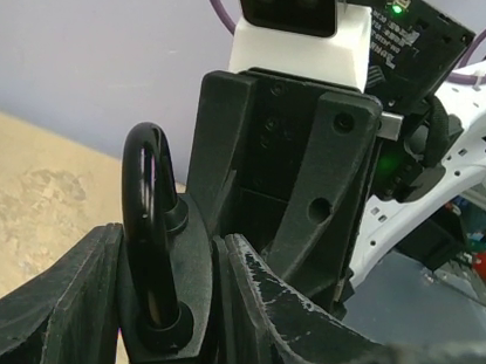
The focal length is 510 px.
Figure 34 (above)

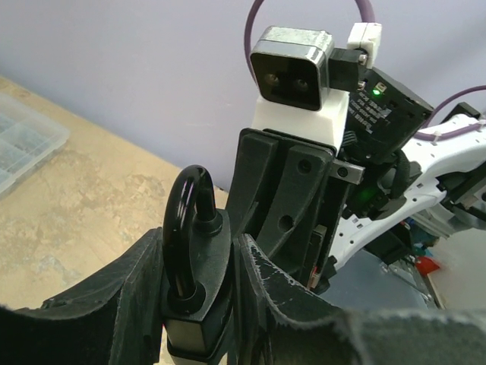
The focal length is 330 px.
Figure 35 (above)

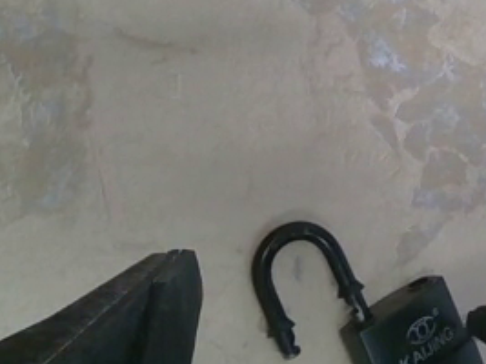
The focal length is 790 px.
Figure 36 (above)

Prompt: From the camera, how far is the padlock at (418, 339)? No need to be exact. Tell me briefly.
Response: 34 cm or so.

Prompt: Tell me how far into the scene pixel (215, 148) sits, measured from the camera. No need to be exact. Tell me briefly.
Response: Somewhere near 33 cm.

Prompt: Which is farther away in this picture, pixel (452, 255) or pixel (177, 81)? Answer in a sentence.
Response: I think pixel (452, 255).

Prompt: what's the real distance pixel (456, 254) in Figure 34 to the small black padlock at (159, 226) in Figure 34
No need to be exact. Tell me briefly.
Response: Just about 93 cm.

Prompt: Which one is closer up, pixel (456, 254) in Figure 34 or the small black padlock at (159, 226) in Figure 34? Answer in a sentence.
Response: The small black padlock at (159, 226) in Figure 34 is in front.

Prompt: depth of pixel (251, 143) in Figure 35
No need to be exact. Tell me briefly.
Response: 20 cm.

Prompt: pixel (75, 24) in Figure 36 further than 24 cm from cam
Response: yes

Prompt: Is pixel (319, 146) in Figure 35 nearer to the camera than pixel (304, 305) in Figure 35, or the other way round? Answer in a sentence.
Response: Pixel (304, 305) in Figure 35 is in front.

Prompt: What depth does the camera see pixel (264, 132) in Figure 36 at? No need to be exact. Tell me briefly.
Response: Looks like 34 cm.

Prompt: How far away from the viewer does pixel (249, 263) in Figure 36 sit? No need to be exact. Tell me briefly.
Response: Close to 34 cm.

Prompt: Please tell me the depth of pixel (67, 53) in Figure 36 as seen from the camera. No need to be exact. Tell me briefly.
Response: Roughly 31 cm from the viewpoint.

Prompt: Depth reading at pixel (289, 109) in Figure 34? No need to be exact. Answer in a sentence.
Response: That's 21 cm.

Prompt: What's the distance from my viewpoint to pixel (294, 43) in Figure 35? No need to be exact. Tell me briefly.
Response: Roughly 18 cm from the viewpoint.

